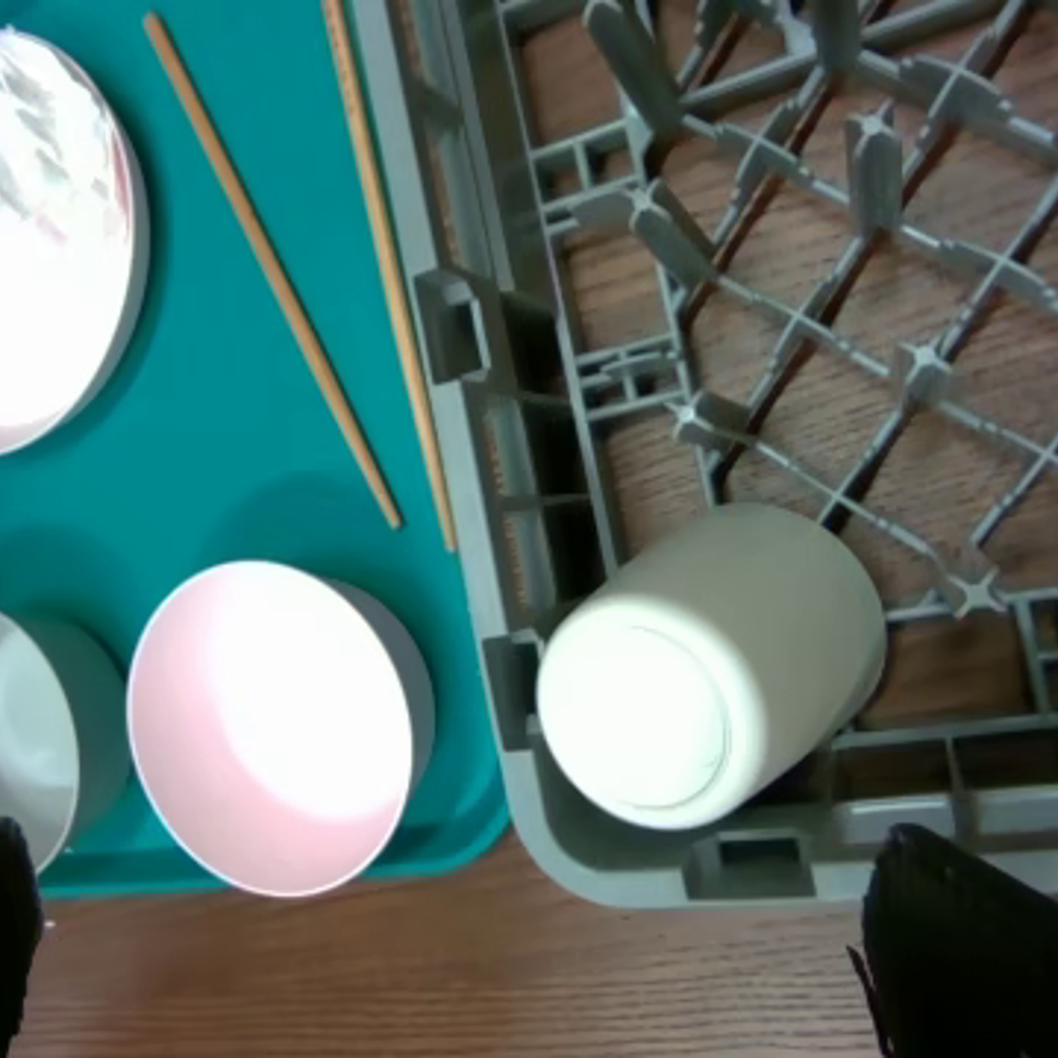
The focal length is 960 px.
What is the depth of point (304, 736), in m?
0.38
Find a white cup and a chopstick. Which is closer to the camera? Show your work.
White cup: pixel (712, 662), depth ≈ 20.4 cm
Chopstick: pixel (333, 392), depth ≈ 36.7 cm
Depths: 20.4 < 36.7
Closer: white cup
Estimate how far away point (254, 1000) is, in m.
0.41
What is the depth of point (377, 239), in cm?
35.9
